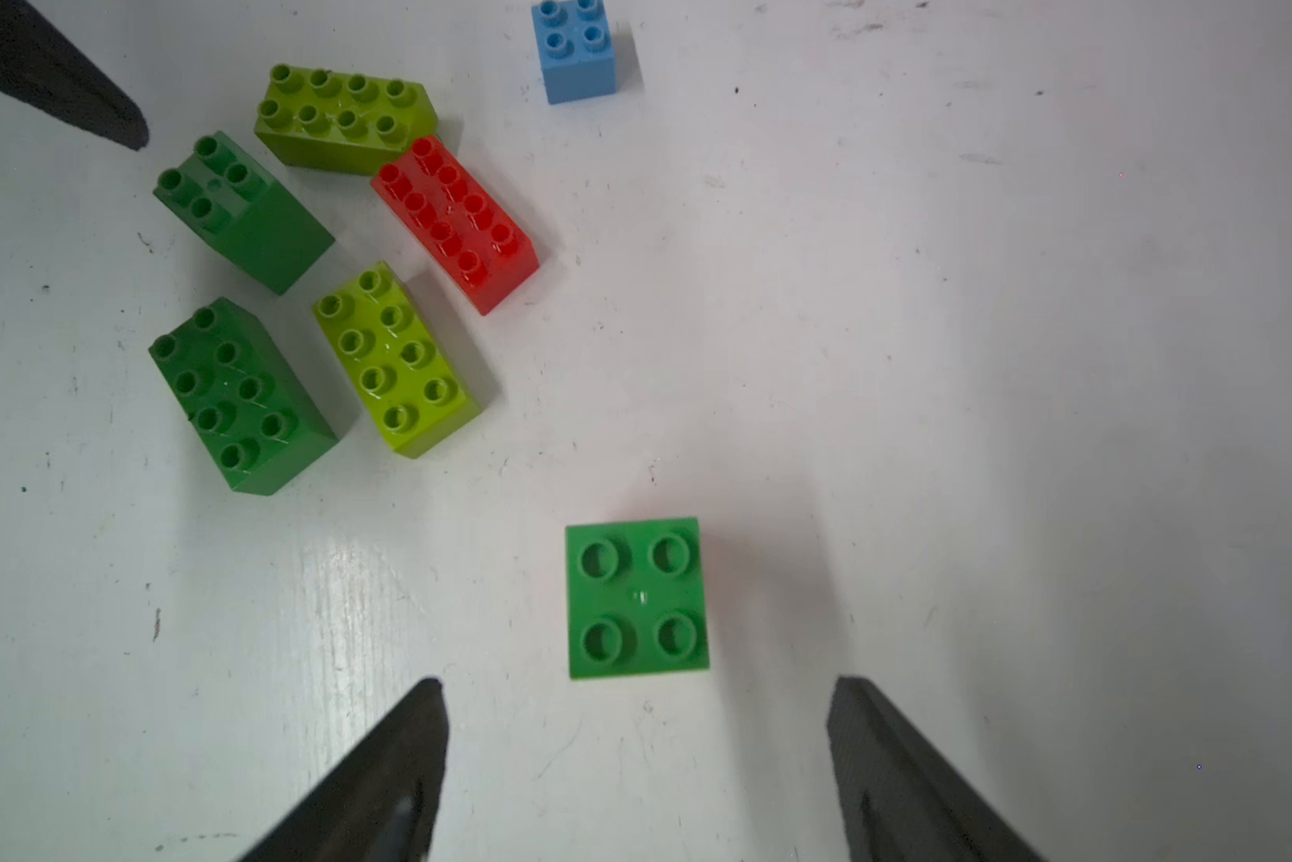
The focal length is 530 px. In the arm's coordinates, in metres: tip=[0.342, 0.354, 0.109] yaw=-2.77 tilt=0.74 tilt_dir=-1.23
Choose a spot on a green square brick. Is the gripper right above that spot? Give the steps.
Green square brick: pixel (638, 599)
Where the gripper would land: (634, 684)
Gap right in the picture: about 0.000 m
Gap up in the picture: about 0.017 m
Picture right, in the arm's axes = (cos(yaw), sin(yaw)) = (cos(-2.77), sin(-2.77)) = (-0.932, -0.363)
Picture up, in the arm's axes = (-sin(yaw), cos(yaw)) = (0.363, -0.932)
Move = gap right * picture right + gap up * picture up = 0.000 * (-0.932, -0.363) + 0.017 * (0.363, -0.932) = (0.006, -0.016) m
New position = tip + move = (0.342, 0.354) + (0.006, -0.016) = (0.348, 0.338) m
Length of the move = sqrt(0.006^2 + (-0.016)^2) = 0.017 m
Lined up (within 0.02 m)? 0.017 < 0.02, so yes
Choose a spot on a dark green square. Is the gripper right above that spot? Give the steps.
Dark green square: pixel (240, 209)
Where the gripper would land: (634, 684)
Gap right in the picture: about -0.142 m
Gap up in the picture: about 0.137 m
Picture right, in the arm's axes = (cos(yaw), sin(yaw)) = (cos(-2.77), sin(-2.77)) = (-0.932, -0.363)
Picture up, in the arm's axes = (-sin(yaw), cos(yaw)) = (0.363, -0.932)
Move = gap right * picture right + gap up * picture up = -0.142 * (-0.932, -0.363) + 0.137 * (0.363, -0.932) = (0.182, -0.076) m
New position = tip + move = (0.342, 0.354) + (0.182, -0.076) = (0.524, 0.278) m
Length of the move = sqrt(0.182^2 + (-0.076)^2) = 0.197 m
Lined up (within 0.02 m)? 0.197 >= 0.02, so no
